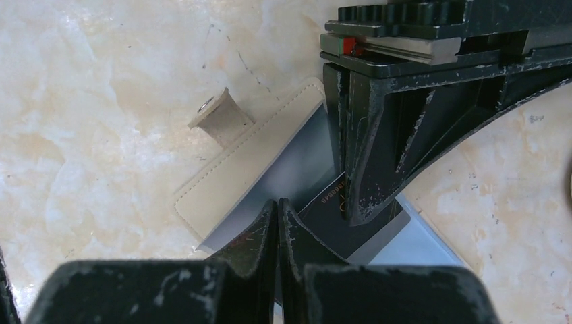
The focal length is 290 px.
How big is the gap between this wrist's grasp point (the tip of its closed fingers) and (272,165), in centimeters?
2.3

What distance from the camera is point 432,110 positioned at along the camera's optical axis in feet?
0.367

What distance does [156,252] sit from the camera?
6.16 inches

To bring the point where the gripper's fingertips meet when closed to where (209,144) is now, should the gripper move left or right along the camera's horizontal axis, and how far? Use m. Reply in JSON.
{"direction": "left", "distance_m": 0.037}

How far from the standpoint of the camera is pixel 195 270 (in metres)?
0.033

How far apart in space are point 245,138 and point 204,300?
13.1 cm

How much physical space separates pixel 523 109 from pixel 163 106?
0.211 metres

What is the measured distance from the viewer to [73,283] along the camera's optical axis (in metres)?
0.032

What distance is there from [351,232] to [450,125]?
7.3 cm

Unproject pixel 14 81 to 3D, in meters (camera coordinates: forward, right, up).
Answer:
(0.142, -0.133, 0.041)

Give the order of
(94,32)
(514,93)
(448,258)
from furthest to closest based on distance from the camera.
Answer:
1. (448,258)
2. (94,32)
3. (514,93)

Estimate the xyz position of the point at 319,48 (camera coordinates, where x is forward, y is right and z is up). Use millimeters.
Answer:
(159, 18, 63)

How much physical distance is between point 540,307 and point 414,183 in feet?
0.409

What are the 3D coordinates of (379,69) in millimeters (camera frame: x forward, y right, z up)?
(93, 30, 30)

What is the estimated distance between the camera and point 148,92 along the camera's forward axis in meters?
0.150

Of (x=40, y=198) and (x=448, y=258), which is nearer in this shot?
(x=40, y=198)

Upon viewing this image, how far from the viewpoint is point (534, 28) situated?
0.299 feet

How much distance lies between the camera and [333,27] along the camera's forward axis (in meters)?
0.126

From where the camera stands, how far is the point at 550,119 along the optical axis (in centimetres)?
18.0

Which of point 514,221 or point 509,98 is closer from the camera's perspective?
point 509,98

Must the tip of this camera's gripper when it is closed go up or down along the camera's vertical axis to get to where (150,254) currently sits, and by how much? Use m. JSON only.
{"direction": "down", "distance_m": 0.028}

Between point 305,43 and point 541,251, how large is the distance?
199 mm

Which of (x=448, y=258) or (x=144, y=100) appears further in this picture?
(x=448, y=258)

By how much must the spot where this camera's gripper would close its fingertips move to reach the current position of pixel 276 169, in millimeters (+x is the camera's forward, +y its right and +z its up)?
(12, -1, 18)

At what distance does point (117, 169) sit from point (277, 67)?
0.327 feet

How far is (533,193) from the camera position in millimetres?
183

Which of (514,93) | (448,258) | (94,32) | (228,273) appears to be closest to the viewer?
(228,273)
